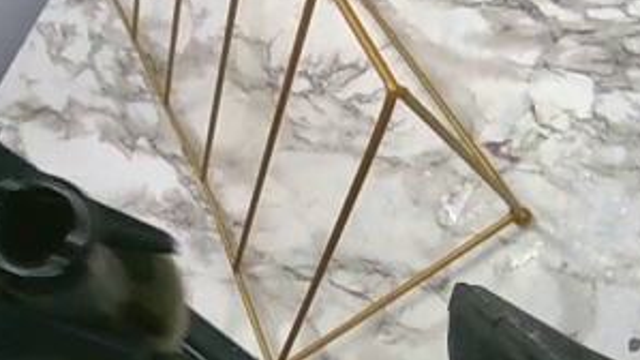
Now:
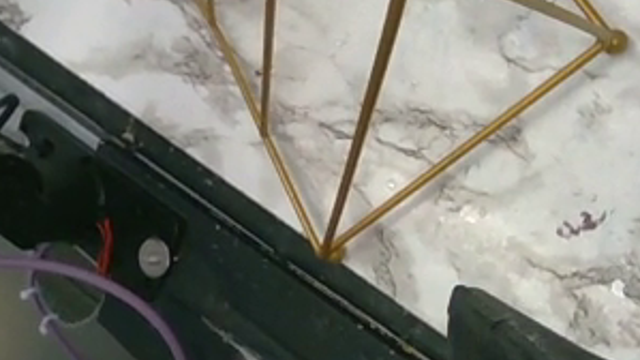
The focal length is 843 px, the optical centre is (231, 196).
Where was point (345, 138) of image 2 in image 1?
[304, 279]
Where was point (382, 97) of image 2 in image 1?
[340, 244]
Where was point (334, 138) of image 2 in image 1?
[295, 279]
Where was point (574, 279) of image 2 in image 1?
out of view
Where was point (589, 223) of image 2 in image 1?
hidden
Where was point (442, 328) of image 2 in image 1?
out of view
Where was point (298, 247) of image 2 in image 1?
out of view
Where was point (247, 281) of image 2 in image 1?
out of view
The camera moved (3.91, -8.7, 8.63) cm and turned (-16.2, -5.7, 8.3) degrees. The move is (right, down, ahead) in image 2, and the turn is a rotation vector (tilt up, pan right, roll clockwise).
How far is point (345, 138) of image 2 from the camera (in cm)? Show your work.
Match in image 1: (304, 279)
Lens distortion: small
Corrected for the turn = (304, 279) rotated by (16.2, 5.7, -8.3) degrees = (385, 21)
Parallax in y = 21 - 138 = -117 px
Pixels from centre = 21 - 196 = -175 px
Depth = (focal length · move down - pixels from centre · move ahead) / parallax = (843 · (-8.7) - (-175) · 8.63) / (-117) = (-7334.1 - (-1510.25)) / (-117) = -5823.85 / (-117) = 49.8 cm
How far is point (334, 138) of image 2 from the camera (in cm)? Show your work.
Match in image 1: (295, 279)
Lens distortion: small
Corrected for the turn = (295, 279) rotated by (16.2, 5.7, -8.3) degrees = (376, 22)
Parallax in y = 22 - 138 = -116 px
Pixels from centre = 22 - 196 = -174 px
Depth = (focal length · move down - pixels from centre · move ahead) / parallax = (843 · (-8.7) - (-174) · 8.63) / (-116) = (-7334.1 - (-1501.62)) / (-116) = -5832.48 / (-116) = 50.3 cm
